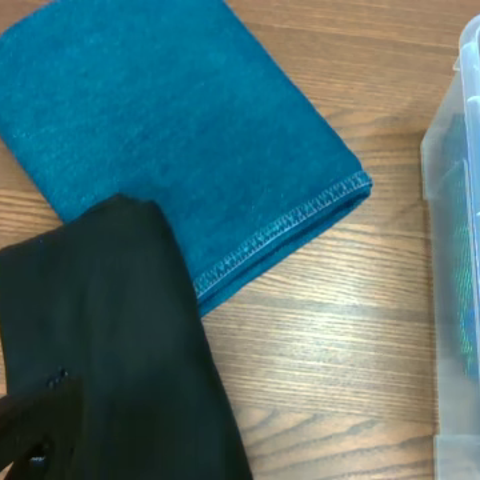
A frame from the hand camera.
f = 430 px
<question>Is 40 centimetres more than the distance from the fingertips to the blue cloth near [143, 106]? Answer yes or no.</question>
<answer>yes</answer>
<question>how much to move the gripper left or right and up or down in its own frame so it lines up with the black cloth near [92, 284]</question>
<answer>left by 13.2 centimetres / down by 8.1 centimetres</answer>
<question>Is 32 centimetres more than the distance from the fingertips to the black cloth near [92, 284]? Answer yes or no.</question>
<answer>yes</answer>
